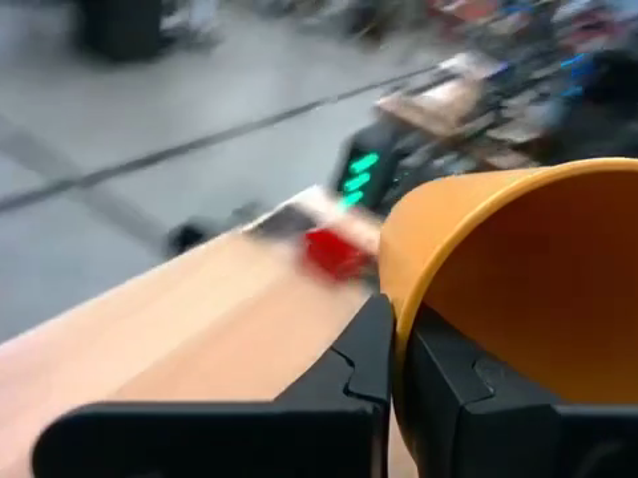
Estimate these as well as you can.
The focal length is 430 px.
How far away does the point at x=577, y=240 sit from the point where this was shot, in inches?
5 in
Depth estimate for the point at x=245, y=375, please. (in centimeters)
39 cm
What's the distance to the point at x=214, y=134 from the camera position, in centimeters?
270 cm
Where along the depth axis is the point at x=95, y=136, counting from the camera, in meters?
2.32 m
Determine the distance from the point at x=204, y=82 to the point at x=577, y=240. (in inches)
135 in
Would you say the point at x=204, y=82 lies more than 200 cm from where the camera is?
yes
